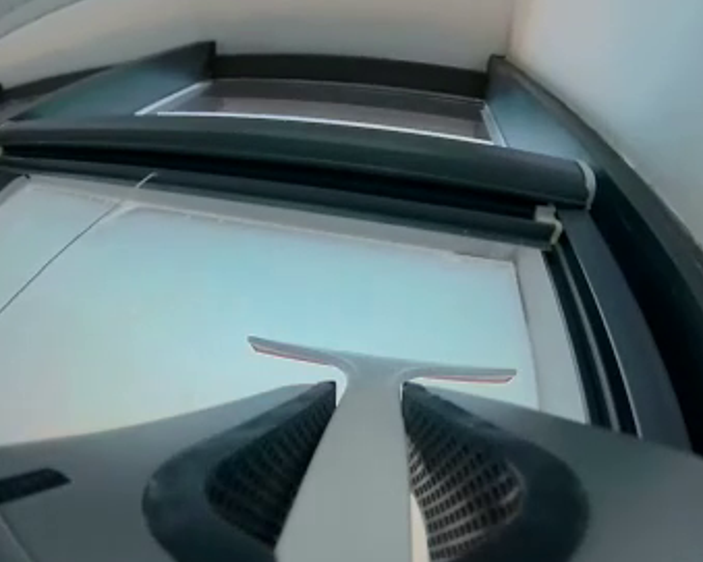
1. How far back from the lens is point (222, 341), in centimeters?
It's roughly 23.8 centimeters from the lens.
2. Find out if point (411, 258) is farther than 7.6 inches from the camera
Yes.
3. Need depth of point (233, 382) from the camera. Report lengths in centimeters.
The camera is 21.5 centimeters from point (233, 382).
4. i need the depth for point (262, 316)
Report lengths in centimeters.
Estimated at 25.4 centimeters.
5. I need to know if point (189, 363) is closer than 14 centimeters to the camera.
No.
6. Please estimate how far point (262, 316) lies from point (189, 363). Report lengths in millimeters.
Somewhere around 67 millimeters.
